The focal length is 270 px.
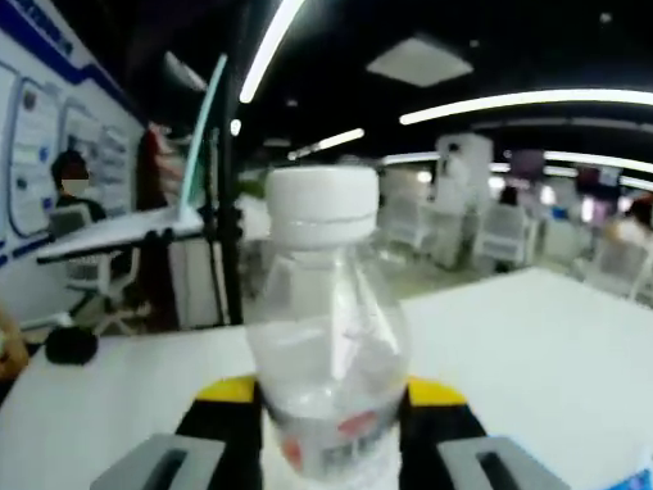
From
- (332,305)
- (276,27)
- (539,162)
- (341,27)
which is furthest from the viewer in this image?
(539,162)

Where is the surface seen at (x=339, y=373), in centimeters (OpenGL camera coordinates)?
(0.4, -3.6, -7.1)

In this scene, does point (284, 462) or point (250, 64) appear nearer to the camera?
point (284, 462)

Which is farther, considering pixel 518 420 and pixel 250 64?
pixel 250 64

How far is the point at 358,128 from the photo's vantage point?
4872 mm

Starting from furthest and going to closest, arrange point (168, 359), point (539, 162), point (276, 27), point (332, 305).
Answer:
point (539, 162)
point (276, 27)
point (168, 359)
point (332, 305)

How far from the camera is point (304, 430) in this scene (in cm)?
7.2

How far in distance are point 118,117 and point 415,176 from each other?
186.22 inches

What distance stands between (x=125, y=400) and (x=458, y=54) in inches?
129.86

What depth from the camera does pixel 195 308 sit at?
4.541 feet

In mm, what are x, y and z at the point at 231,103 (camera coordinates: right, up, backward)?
(-188, 284, -468)

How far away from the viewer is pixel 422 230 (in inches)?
104.15

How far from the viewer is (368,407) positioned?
0.073m

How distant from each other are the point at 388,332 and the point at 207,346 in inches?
11.79

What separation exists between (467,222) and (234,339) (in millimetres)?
3090

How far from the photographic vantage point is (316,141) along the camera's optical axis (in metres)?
4.902

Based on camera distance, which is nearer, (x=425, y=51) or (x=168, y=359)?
(x=168, y=359)

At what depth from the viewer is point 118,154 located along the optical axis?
2.844 m

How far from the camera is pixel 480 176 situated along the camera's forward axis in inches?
162.55

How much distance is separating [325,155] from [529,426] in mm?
5175

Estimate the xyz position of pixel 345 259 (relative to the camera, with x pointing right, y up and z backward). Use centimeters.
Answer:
(0.5, -0.4, -7.2)

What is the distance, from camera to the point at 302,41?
8.027 feet

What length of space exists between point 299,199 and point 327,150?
520.5 cm
